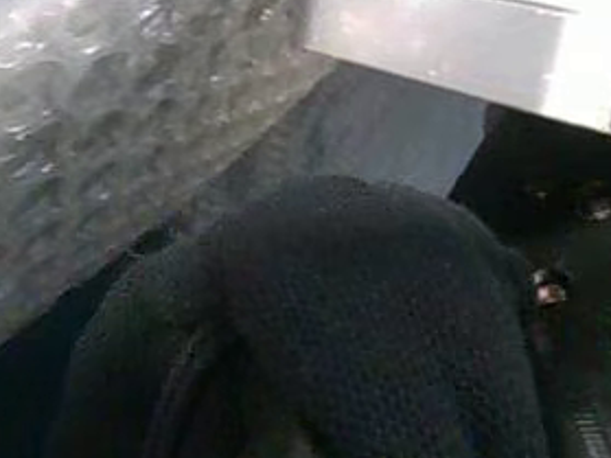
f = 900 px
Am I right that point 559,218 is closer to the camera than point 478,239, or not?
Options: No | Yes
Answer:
No
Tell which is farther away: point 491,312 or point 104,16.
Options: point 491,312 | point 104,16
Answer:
point 104,16
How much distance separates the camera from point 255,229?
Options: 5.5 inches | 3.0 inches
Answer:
3.0 inches
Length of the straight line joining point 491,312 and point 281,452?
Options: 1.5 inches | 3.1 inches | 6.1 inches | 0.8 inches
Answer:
0.8 inches
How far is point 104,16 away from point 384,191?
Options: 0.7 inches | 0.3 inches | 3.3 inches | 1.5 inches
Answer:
1.5 inches
